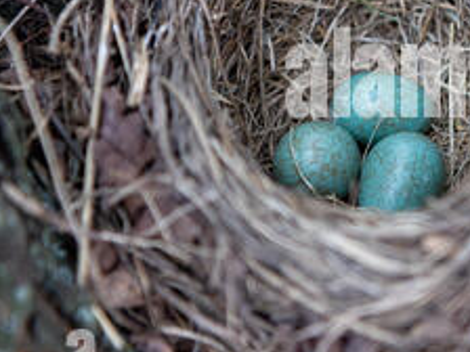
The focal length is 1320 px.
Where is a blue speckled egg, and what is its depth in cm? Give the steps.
Location: (380, 105)
Opposite edges: (334, 105), (431, 107)
Size in the image = √((431 − 334)² + (107 − 105)²) = 97 px
Actual size ≈ 3.0 cm
Distance from the camera = focal length × actual size ÷ size in the image = 1320 × 3.0 ÷ 97 = 40.8 cm
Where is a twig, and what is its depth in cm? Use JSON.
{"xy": [38, 122], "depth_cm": 32.0}
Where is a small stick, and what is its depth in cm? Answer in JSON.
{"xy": [103, 55], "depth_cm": 32.7}
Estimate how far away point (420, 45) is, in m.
0.42
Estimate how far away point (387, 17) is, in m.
0.42
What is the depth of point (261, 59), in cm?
40.4
